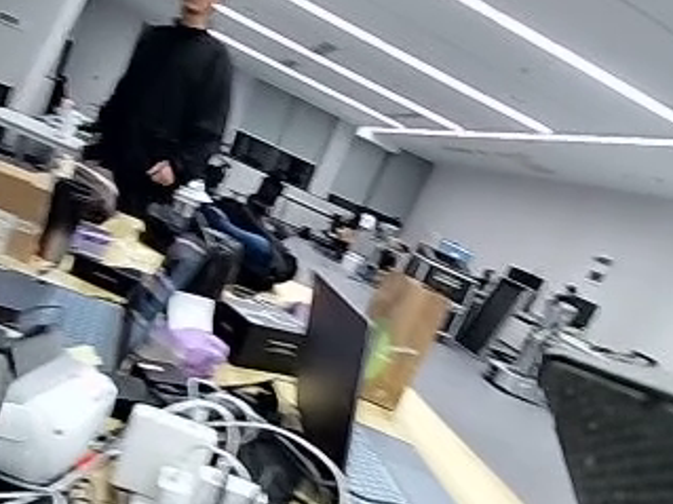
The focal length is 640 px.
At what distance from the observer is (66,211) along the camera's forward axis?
124.3 centimetres

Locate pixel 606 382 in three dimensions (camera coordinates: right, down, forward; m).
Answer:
(0.033, 0.016, 0.079)

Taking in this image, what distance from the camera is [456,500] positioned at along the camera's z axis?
0.976 metres

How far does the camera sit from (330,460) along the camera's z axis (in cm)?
75.8

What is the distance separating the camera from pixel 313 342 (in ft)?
3.284

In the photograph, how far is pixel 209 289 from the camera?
1.113 metres

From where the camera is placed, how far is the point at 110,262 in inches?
57.53

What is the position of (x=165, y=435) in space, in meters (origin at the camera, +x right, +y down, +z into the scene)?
(-0.153, 0.163, 0.543)

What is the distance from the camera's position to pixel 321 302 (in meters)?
0.980

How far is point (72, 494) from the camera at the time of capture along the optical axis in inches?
20.68

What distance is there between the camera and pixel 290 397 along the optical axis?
1119 millimetres
